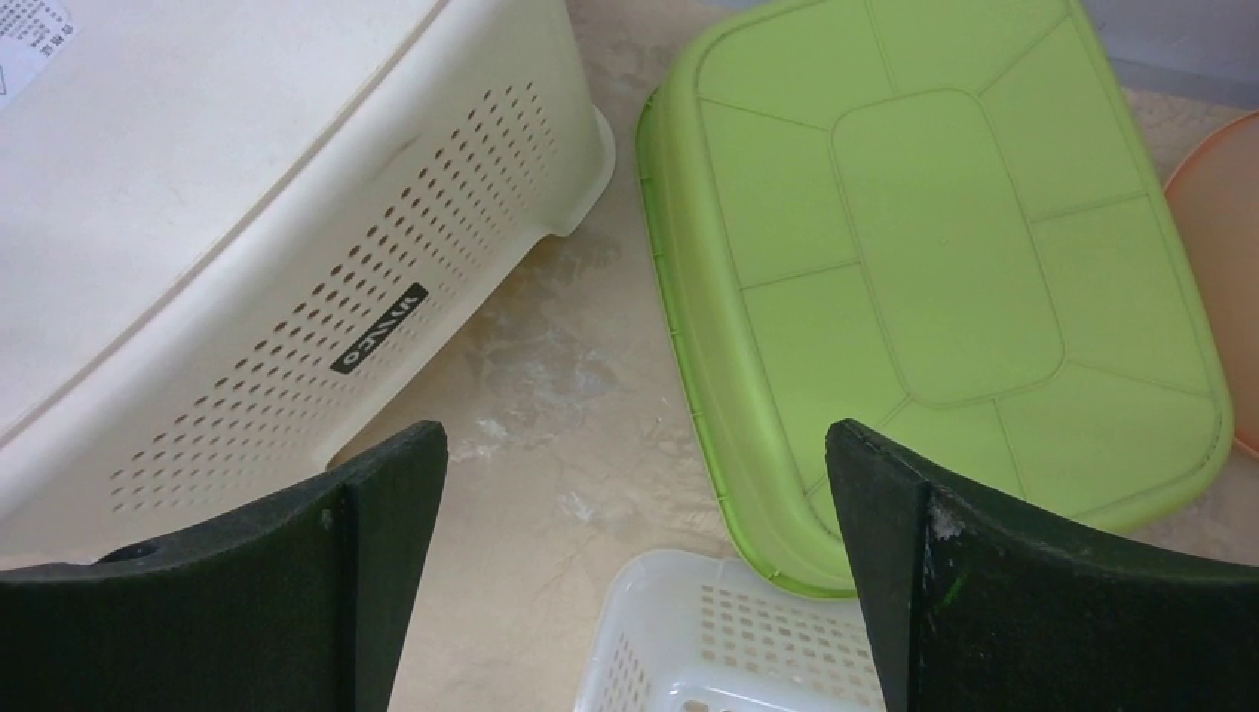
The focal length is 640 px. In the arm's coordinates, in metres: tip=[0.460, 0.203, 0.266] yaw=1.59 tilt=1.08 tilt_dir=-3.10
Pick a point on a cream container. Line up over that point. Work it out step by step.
Cream container: at (223, 252)
Where the gripper would land: (654, 466)
Offset right in the picture ≈ -0.142 m
Offset up in the picture ≈ 0.065 m
Picture right, in the arm's axes = (cos(yaw), sin(yaw)) = (cos(1.59), sin(1.59)) = (-0.019, 1.000)
Picture up, in the arm's axes = (-sin(yaw), cos(yaw)) = (-1.000, -0.019)
Move = offset right × picture right + offset up × picture up = -0.142 × (-0.019, 1.000) + 0.065 × (-1.000, -0.019) = (-0.062, -0.143) m
Target = tip + move = (0.460, 0.203) + (-0.062, -0.143) = (0.398, 0.060) m
Length of the move = √((-0.062)² + (-0.143)²) = 0.156 m
Lined up before moving (within 0.02 m)? 0.156 ≥ 0.02, so no
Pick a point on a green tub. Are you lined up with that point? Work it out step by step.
Green tub: at (921, 252)
Where the gripper would land: (654, 466)
Offset right in the picture ≈ 0.137 m
Offset up in the picture ≈ 0.103 m
Picture right, in the arm's axes = (cos(yaw), sin(yaw)) = (cos(1.59), sin(1.59)) = (-0.019, 1.000)
Picture up, in the arm's axes = (-sin(yaw), cos(yaw)) = (-1.000, -0.019)
Move = offset right × picture right + offset up × picture up = 0.137 × (-0.019, 1.000) + 0.103 × (-1.000, -0.019) = (-0.106, 0.135) m
Target = tip + move = (0.460, 0.203) + (-0.106, 0.135) = (0.354, 0.338) m
Length of the move = √((-0.106)² + 0.135²) = 0.172 m
Lined up (within 0.02 m)? 0.172 ≥ 0.02, so no
